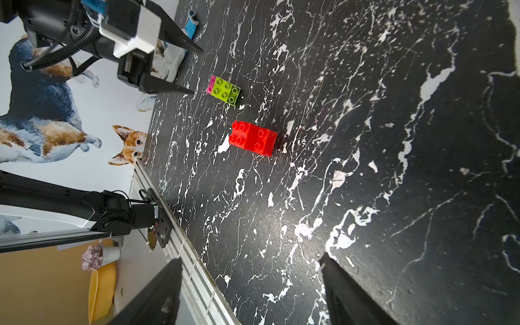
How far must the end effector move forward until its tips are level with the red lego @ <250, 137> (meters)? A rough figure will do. The red lego @ <250, 137>: 0.16 meters.
